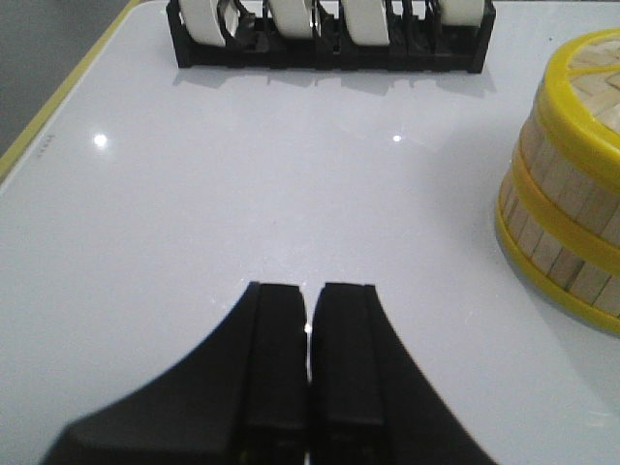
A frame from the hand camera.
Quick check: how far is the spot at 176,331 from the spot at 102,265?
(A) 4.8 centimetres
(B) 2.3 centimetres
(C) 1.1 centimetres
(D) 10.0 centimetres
(D)
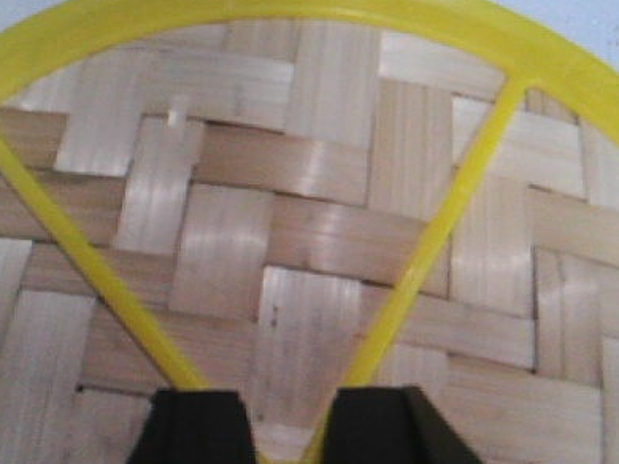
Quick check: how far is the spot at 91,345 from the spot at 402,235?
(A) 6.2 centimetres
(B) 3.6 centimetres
(A)
